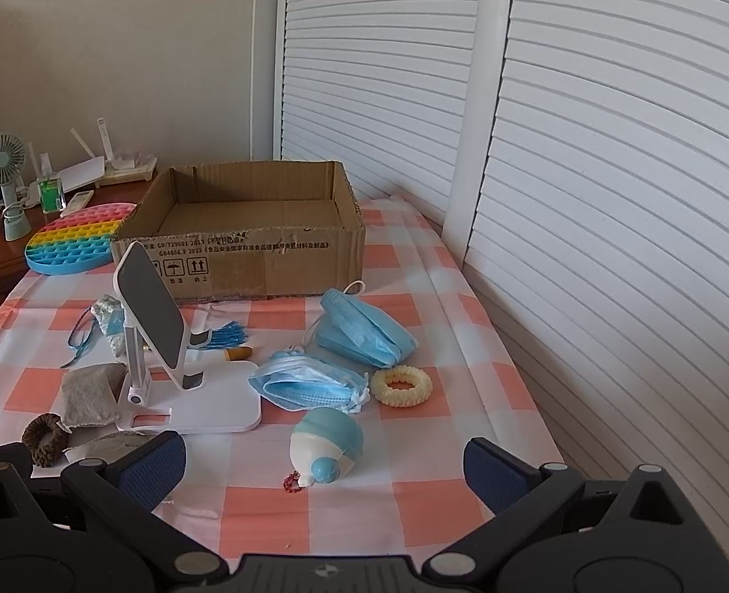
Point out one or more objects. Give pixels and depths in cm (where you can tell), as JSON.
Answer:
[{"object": "blue-white squishy toy", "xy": [327, 445], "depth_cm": 25.1}, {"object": "cream ring", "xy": [400, 385]}]

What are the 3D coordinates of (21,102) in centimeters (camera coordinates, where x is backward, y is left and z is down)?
(-72.0, 79.8, -49.8)

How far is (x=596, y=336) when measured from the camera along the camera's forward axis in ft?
1.36

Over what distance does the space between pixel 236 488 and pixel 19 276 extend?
63.8 centimetres

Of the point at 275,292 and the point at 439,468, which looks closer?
the point at 439,468

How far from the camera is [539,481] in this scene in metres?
0.09

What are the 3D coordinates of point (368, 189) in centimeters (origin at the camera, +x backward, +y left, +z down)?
(-80.5, -1.0, -20.2)

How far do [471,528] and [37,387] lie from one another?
37.4cm

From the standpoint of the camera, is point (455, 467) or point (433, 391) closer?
point (455, 467)

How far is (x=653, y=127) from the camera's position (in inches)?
12.03

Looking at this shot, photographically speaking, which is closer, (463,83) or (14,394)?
(14,394)

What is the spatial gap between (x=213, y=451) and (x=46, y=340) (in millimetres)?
236

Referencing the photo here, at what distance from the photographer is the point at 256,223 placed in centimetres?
56.0

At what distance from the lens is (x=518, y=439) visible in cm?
30.9

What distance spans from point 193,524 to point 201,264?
25.0cm

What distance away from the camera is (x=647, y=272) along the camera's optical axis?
0.35 meters

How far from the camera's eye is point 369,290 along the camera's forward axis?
0.47 m

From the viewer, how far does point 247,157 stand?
1162mm
